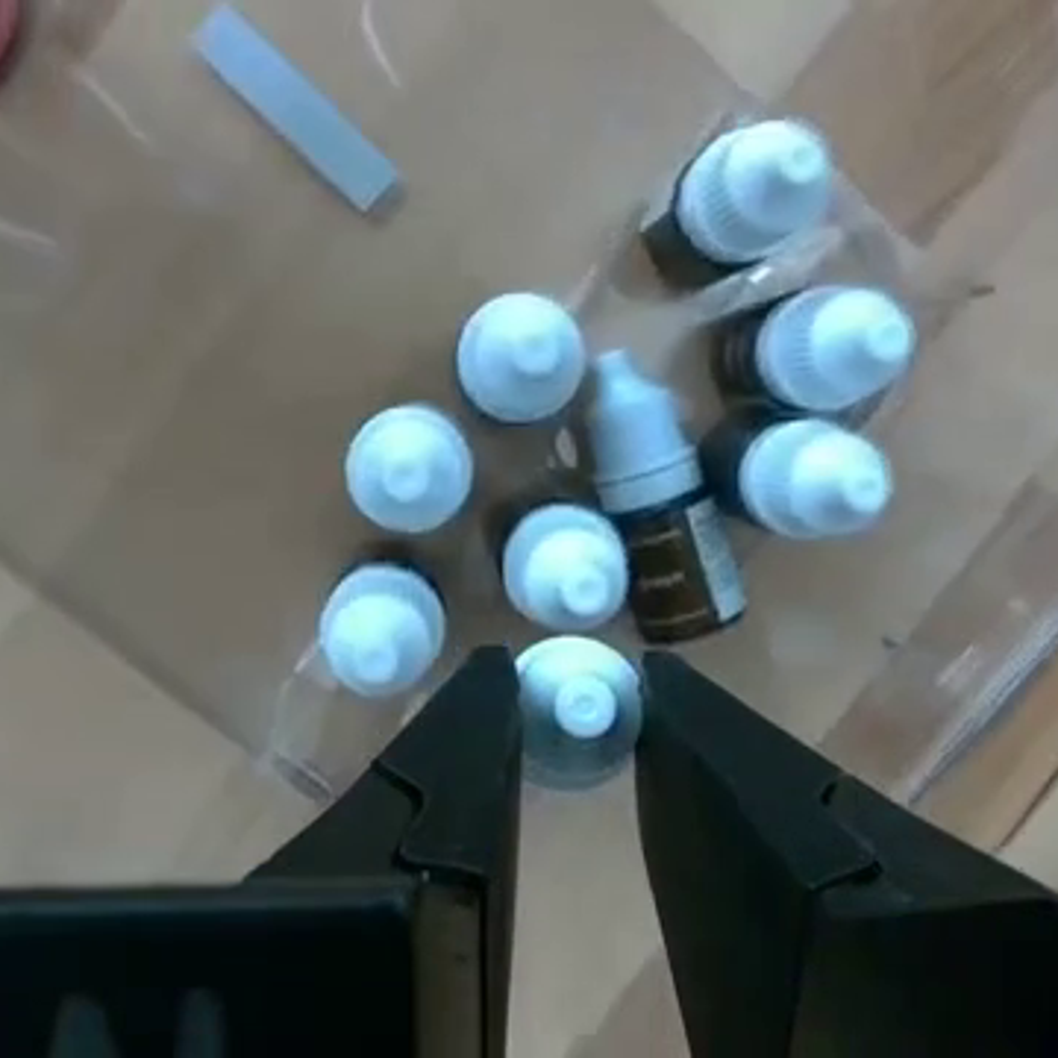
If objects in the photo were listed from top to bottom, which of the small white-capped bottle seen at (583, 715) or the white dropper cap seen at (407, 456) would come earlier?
the white dropper cap
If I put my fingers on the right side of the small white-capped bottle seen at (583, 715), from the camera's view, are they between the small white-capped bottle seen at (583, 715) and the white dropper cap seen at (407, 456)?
no
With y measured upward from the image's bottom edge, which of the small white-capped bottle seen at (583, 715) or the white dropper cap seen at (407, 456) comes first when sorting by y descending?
the white dropper cap
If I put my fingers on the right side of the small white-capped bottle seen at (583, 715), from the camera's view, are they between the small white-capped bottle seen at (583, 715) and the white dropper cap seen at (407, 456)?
no
